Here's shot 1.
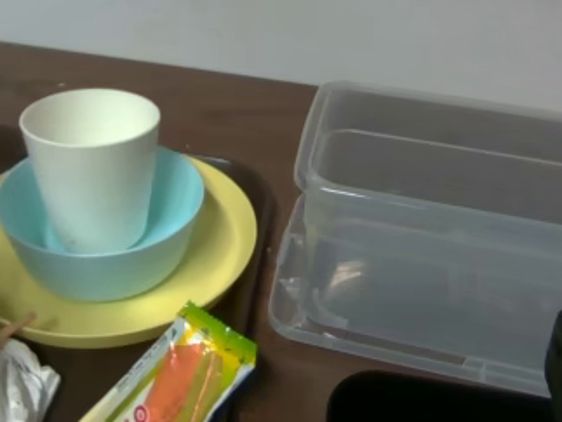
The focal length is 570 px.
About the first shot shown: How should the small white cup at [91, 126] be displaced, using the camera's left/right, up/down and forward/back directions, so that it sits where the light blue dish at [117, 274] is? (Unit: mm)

26 mm right, 81 mm down, 42 mm back

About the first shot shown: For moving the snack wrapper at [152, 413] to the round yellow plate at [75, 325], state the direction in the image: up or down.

up

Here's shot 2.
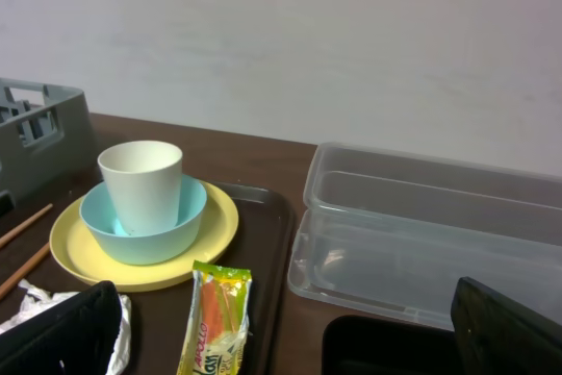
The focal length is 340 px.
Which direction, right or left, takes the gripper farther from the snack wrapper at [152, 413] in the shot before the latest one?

right

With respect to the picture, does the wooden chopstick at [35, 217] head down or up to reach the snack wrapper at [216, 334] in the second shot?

down

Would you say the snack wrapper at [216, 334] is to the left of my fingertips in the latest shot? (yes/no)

yes

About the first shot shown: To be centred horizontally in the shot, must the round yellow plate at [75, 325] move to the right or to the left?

right

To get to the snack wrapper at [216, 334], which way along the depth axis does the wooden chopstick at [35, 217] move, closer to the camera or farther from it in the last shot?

closer

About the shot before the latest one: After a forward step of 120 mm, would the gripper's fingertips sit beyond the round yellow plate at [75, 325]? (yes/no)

no

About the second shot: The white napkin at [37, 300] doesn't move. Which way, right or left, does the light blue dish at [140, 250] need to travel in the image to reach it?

left

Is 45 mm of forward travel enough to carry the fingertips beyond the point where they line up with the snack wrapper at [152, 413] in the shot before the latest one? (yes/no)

no

